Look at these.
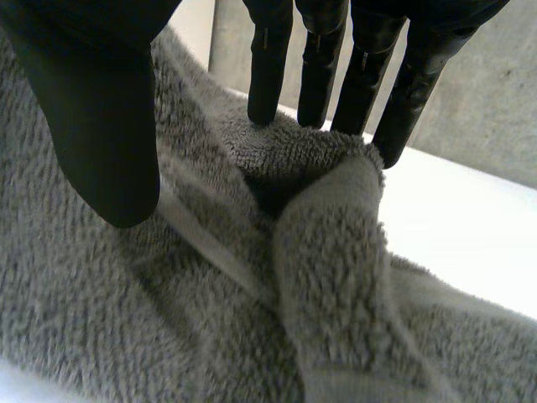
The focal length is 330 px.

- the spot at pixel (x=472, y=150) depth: 55 centimeters.
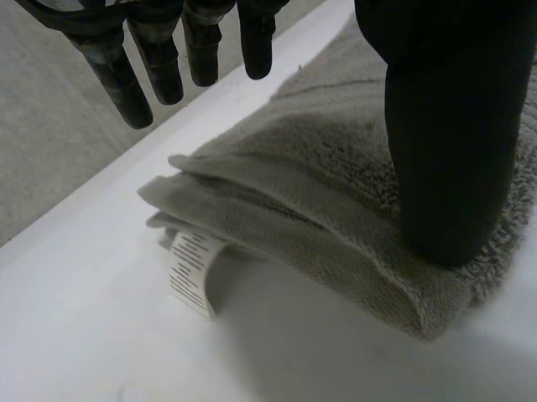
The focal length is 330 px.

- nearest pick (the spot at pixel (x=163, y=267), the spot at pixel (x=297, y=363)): The spot at pixel (x=297, y=363).
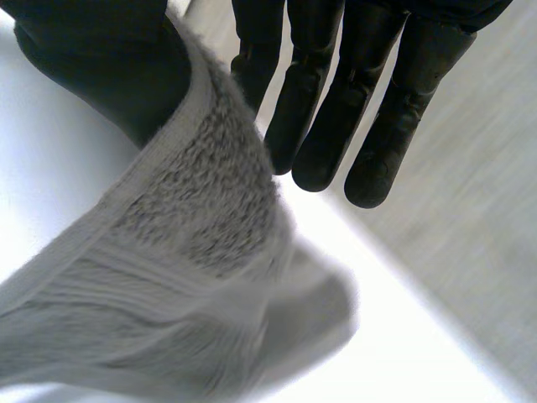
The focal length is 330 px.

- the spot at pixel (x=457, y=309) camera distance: 54 centimeters.
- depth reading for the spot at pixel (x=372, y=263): 62 centimeters.
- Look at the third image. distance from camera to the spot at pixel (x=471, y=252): 53 centimeters.
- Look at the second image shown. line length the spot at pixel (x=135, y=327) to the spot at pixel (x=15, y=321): 17 centimeters.
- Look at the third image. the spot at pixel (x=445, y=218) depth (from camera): 55 centimeters.
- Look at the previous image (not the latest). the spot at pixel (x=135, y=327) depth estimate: 32 centimeters.
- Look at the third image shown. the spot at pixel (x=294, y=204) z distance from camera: 62 centimeters.
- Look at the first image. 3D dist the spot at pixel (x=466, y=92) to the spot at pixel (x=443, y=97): 4 centimeters.
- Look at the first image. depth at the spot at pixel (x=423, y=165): 53 centimeters.
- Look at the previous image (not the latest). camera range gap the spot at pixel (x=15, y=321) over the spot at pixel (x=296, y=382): 13 centimeters.
